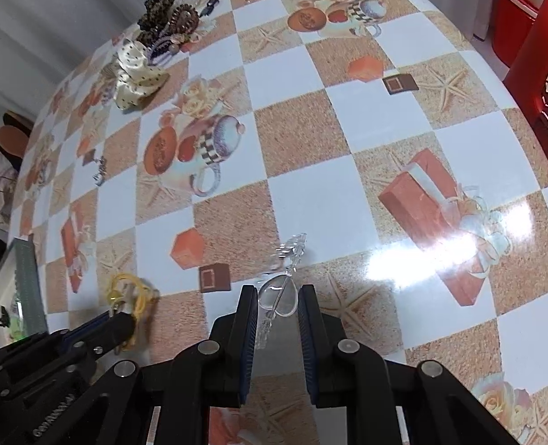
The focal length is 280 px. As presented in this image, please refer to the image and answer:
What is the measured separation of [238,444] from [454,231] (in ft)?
0.685

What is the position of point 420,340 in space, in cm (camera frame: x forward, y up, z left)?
(13.9, -7.1, -8.8)

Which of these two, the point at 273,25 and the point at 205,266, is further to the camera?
the point at 273,25

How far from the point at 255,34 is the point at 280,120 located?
134 mm

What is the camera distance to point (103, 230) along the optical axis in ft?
0.801

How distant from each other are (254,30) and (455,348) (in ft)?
1.120

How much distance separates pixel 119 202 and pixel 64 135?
0.807 ft

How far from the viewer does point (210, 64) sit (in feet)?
0.846

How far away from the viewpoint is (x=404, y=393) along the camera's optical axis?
0.061 m

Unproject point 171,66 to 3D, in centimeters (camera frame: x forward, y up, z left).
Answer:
(28.2, 18.9, 12.5)

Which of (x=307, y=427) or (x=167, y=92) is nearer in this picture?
(x=307, y=427)

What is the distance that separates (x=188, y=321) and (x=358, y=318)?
0.395 feet

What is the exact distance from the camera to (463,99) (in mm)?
159

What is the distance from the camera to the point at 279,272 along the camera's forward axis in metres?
0.176

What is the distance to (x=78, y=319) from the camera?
0.229 meters

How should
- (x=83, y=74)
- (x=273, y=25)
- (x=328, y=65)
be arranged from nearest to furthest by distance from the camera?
1. (x=328, y=65)
2. (x=273, y=25)
3. (x=83, y=74)

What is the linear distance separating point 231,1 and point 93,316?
0.426 m

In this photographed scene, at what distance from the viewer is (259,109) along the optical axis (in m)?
0.218

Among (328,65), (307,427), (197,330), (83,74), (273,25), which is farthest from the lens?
(83,74)

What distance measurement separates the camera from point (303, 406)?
0.150 metres

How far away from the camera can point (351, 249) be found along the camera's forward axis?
0.168 meters

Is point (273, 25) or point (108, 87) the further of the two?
point (108, 87)

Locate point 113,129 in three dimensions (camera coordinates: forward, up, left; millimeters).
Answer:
(285, 114, 196)
